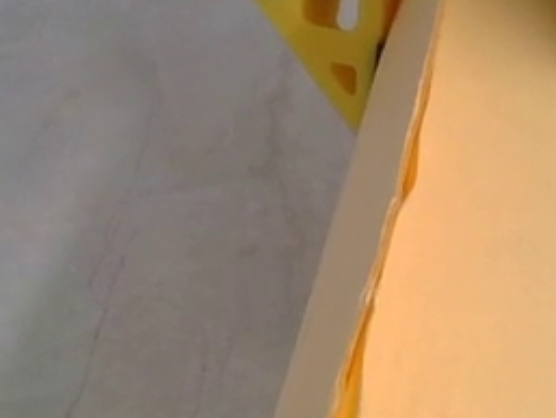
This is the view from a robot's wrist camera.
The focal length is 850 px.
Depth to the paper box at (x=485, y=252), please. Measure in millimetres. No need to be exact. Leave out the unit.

123

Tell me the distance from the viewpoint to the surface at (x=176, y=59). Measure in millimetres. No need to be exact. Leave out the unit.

300

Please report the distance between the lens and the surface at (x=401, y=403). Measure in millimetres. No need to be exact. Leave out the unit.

109

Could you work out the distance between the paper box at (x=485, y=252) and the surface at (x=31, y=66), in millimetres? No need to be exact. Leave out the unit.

220

